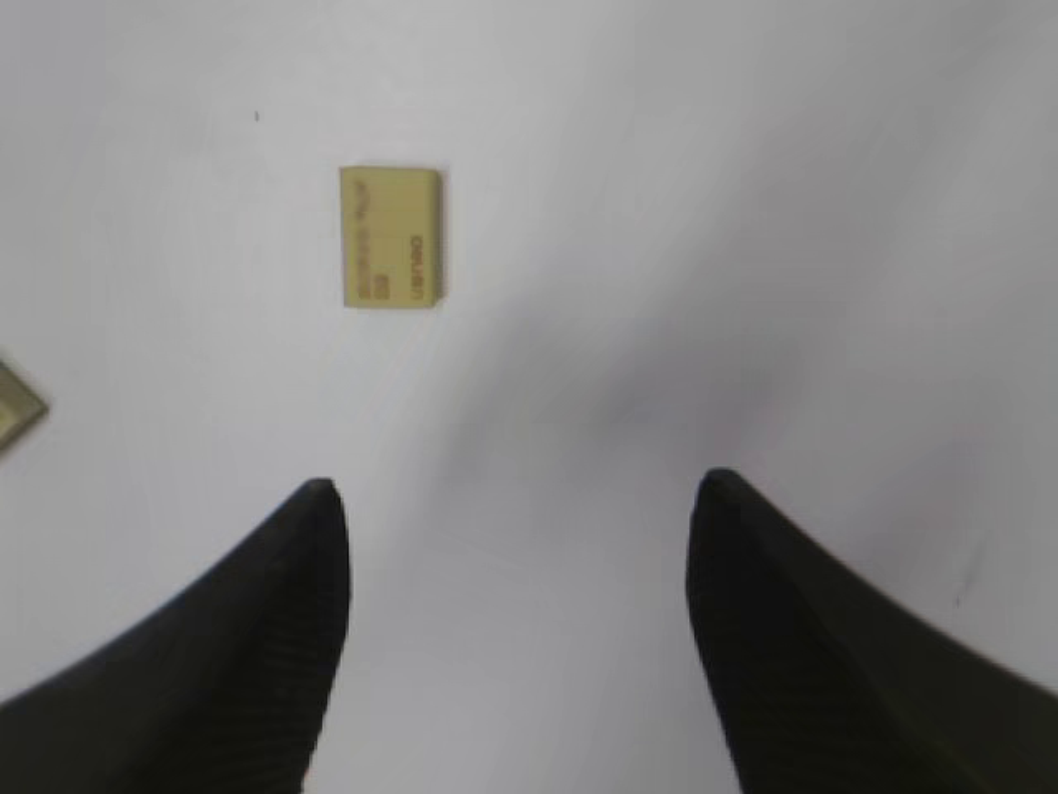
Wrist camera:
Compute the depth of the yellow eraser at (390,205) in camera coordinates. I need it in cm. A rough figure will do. 18 centimeters
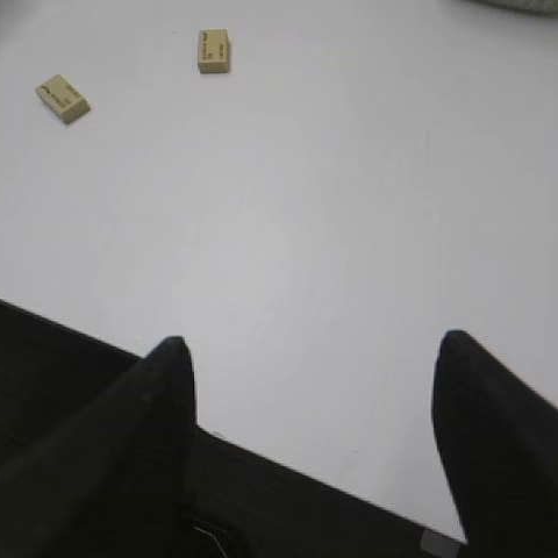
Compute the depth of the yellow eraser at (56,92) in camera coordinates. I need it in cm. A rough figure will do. 40 centimeters
